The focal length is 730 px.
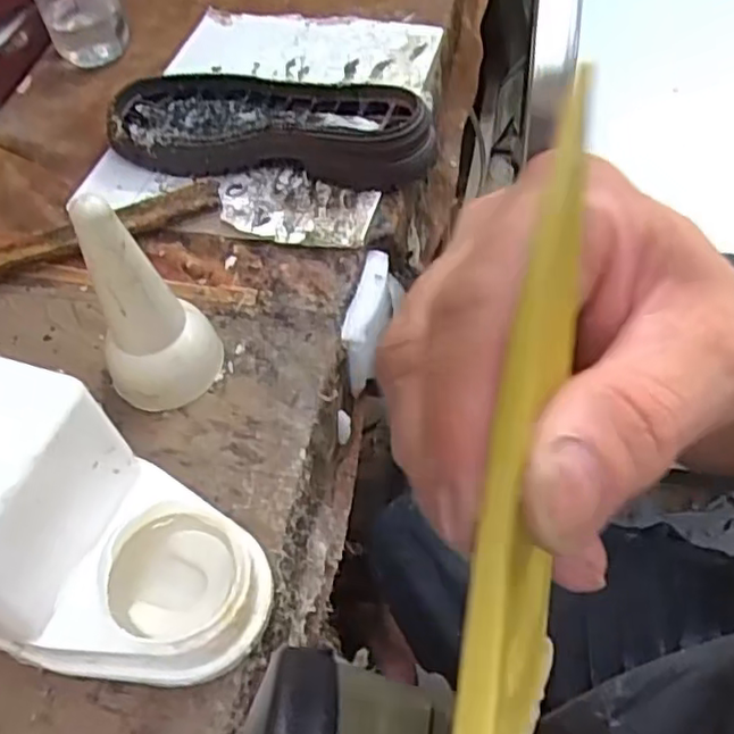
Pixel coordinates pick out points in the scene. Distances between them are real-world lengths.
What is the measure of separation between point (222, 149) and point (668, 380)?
19.31 inches

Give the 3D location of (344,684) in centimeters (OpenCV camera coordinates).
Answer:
(-0.5, 6.6, 15.2)

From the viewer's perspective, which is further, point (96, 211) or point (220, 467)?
point (220, 467)

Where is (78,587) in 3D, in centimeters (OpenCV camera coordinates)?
(-13.4, 10.3, 34.2)

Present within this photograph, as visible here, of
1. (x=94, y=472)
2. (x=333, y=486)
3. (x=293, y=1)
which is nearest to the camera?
(x=94, y=472)

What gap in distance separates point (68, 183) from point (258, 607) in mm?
400

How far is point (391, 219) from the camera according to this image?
537mm

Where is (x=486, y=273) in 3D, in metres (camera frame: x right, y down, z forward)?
(0.021, -0.016, 0.126)

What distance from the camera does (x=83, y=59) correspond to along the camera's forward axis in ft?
2.31

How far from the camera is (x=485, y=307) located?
0.12 metres

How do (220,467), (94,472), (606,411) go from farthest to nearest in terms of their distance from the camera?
(220,467) > (94,472) > (606,411)

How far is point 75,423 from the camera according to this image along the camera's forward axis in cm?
33.0

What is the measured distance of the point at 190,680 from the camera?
35.4 cm

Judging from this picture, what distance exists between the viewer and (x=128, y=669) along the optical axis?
34.7cm

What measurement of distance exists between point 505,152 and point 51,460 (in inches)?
56.36

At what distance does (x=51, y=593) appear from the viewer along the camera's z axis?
0.34 m

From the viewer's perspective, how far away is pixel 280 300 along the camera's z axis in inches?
19.76

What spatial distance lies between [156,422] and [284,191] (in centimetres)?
21.1

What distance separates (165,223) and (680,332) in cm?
46.0

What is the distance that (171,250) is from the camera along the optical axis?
0.54m

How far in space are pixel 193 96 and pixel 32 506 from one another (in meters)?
0.41

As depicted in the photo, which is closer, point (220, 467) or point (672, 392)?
point (672, 392)

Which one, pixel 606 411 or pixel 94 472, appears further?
pixel 94 472
